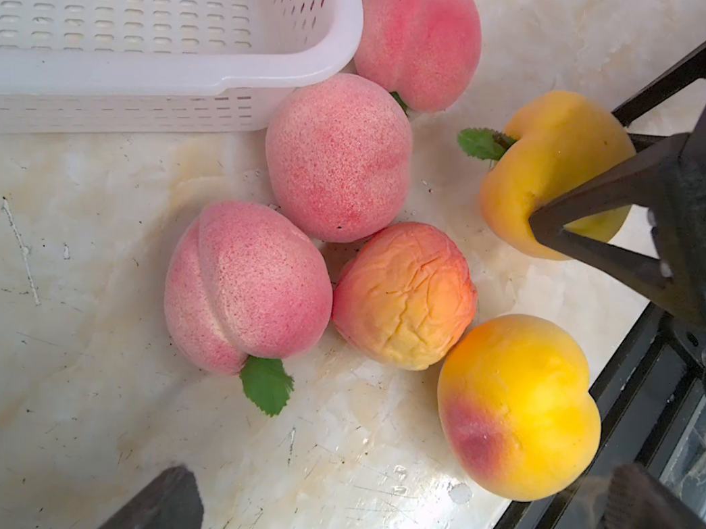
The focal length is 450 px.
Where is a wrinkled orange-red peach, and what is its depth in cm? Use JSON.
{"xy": [404, 291], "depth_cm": 21.1}
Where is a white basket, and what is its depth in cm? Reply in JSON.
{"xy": [62, 12], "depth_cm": 26.9}
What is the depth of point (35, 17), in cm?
26.3
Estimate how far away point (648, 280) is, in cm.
18.3
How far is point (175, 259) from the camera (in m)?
0.199
